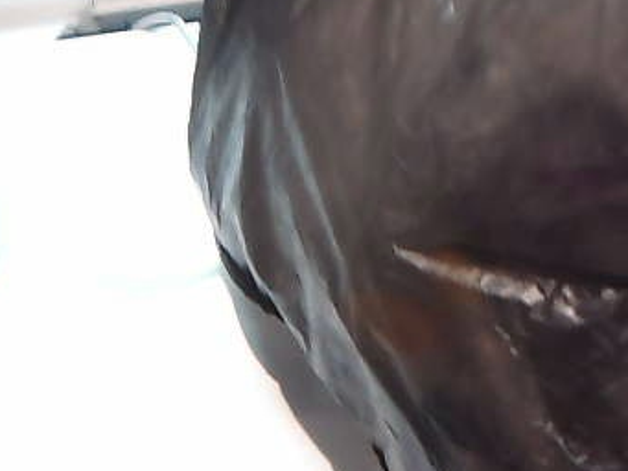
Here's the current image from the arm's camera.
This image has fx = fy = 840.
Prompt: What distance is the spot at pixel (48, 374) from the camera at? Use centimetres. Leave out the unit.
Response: 33.8

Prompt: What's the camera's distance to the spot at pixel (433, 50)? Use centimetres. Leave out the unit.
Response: 18.2

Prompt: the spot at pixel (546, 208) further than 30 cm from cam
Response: No

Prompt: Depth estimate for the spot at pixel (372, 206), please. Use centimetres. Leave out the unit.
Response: 18.5

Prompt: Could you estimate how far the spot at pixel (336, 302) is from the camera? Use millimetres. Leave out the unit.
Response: 197

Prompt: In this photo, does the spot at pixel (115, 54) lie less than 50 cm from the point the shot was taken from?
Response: No

